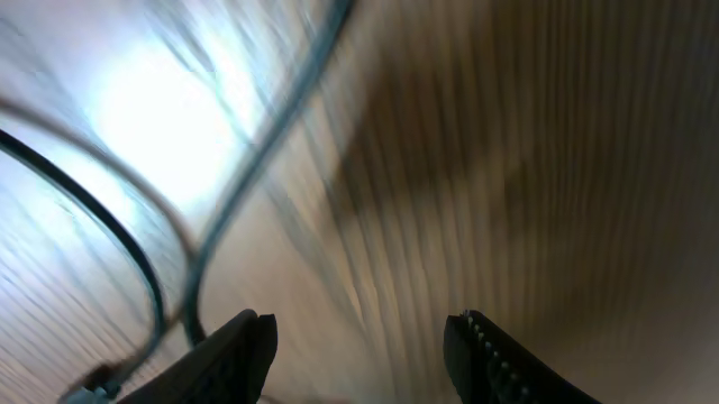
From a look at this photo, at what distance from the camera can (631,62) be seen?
0.329 feet

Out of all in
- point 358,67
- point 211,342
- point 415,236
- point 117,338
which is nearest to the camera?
point 211,342

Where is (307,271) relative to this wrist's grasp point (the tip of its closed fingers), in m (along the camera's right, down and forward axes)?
(-0.019, -0.009, 0.039)

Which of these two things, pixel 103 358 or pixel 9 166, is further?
pixel 103 358

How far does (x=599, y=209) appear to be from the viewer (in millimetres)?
125

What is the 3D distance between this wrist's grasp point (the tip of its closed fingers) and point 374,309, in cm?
5.1

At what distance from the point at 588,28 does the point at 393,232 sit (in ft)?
0.266

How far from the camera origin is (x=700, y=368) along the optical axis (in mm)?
175

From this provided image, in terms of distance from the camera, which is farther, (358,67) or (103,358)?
(103,358)

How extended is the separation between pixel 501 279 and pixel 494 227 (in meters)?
0.026

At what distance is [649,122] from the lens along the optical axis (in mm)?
109

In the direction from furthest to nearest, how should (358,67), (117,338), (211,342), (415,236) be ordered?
(117,338) → (415,236) → (358,67) → (211,342)

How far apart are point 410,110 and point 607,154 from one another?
65 mm

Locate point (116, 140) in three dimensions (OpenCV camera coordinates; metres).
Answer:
(-0.072, -0.018, 0.106)

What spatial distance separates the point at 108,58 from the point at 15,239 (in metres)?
0.077

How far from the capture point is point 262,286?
0.137 m

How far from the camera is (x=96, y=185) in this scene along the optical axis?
4.46 inches

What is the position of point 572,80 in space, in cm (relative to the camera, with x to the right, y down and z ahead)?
(5.9, -3.5, 10.2)

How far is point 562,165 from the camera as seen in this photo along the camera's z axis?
11.6 cm

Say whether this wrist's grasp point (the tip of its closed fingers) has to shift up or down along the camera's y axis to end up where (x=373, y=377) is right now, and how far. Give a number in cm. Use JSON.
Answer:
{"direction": "down", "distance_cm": 4.7}

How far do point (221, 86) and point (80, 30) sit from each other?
3.6 centimetres

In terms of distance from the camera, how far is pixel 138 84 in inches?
3.88

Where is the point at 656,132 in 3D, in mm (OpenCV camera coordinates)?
(91, -22, 111)

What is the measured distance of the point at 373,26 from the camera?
3.68 inches

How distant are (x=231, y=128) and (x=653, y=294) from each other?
173mm

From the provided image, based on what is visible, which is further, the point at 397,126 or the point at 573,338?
the point at 573,338

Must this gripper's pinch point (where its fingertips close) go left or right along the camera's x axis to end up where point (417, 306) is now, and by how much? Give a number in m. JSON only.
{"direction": "right", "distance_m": 0.023}
